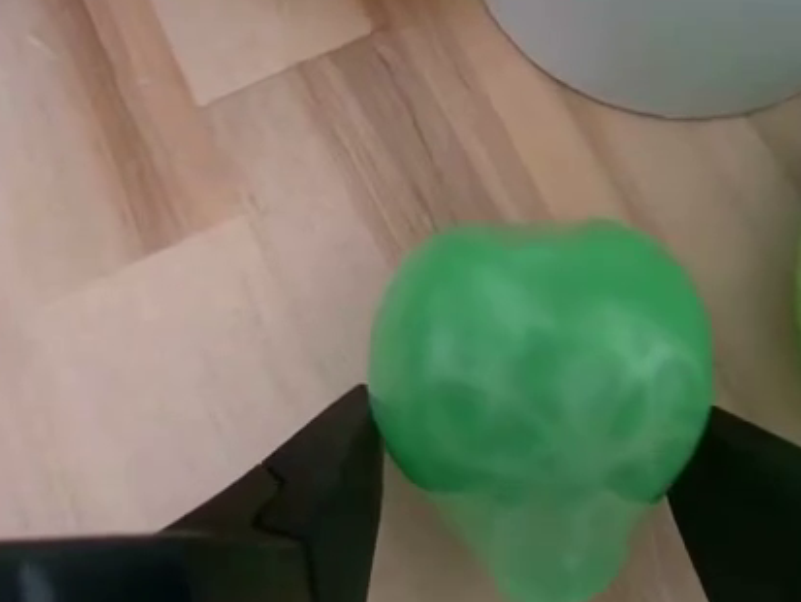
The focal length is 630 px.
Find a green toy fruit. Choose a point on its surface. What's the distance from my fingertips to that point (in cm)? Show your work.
Where the fingertips would meet: at (518, 417), depth ≈ 10.9 cm
Green toy fruit: at (544, 369), depth ≈ 7.7 cm
Forward = object depth − fingertip depth = 7.7 − 10.9 = -3.2 cm
Right of the fingertips ≈ 0.0 cm
Down from the fingertips ≈ -1.1 cm
Total distance = √(forward² + right² + down²) = √((-3.2)² + 0.0² + (-1.1)²) = 3.4 cm
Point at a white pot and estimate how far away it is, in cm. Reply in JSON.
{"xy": [689, 35], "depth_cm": 10.9}
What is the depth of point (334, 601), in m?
0.07
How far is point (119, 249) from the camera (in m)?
0.13
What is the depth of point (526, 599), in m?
0.10
